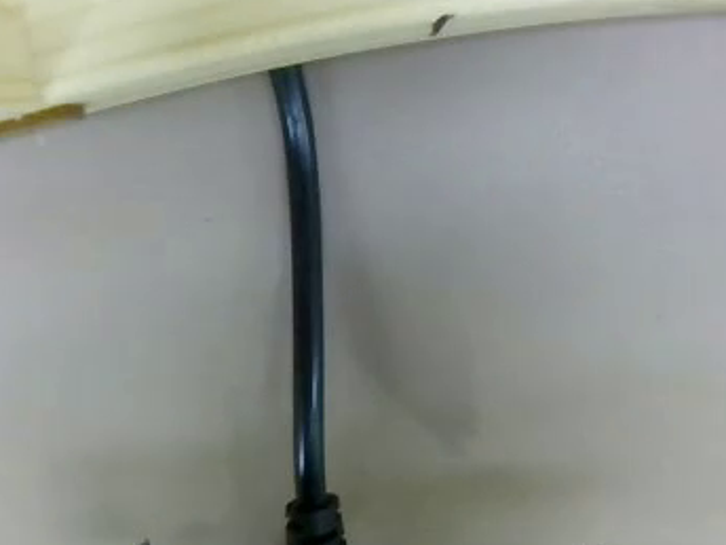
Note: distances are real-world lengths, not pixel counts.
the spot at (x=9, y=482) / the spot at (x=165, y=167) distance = 94 millimetres.
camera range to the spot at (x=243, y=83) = 163 millimetres.
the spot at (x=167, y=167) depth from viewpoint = 166 millimetres.
